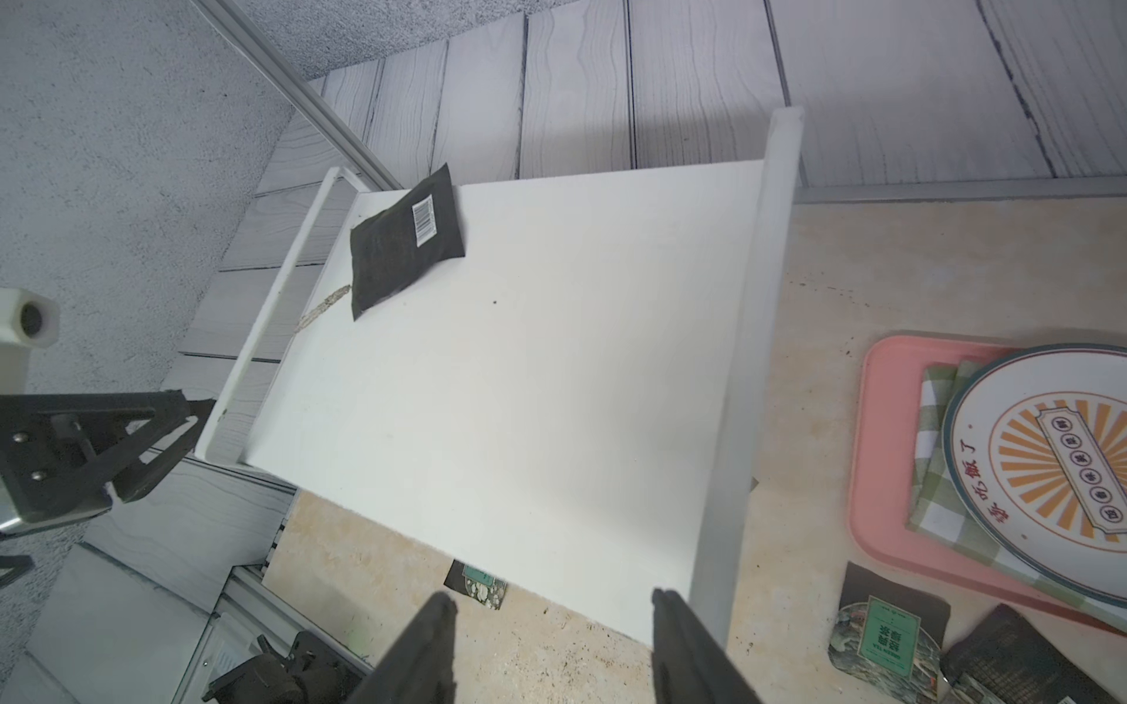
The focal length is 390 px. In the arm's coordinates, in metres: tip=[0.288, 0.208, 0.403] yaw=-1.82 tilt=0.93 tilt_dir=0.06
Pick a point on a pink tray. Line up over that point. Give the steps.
Pink tray: pixel (879, 475)
Where the gripper would land: (619, 585)
Error right in the picture ~ 0.183 m
Error up in the picture ~ 0.077 m
Picture right, in the arm's axes = (cos(yaw), sin(yaw)) = (cos(-1.82), sin(-1.82)) = (-0.247, -0.969)
Picture up, in the arm's axes = (-sin(yaw), cos(yaw)) = (0.969, -0.247)
Move = error right * picture right + error up * picture up = 0.183 * (-0.247, -0.969) + 0.077 * (0.969, -0.247) = (0.029, -0.196) m
New position = tip + move = (0.288, 0.208) + (0.029, -0.196) = (0.317, 0.012) m
Distance to move = sqrt(0.029**2 + (-0.196)**2) = 0.198 m
Lined up to begin with (within 0.02 m)? 0.198 >= 0.02, so no
